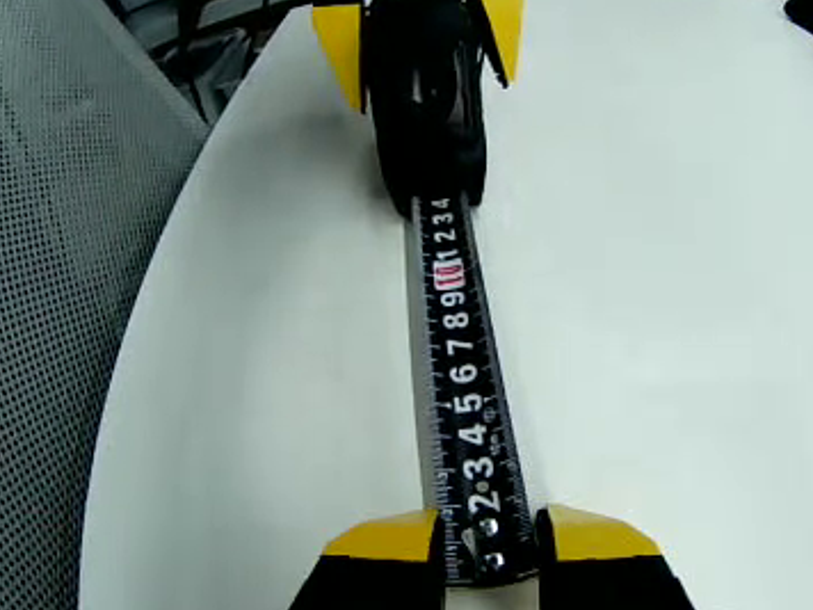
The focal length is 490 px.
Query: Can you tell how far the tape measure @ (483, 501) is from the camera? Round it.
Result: 5 inches
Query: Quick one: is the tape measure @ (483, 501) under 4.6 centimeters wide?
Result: yes
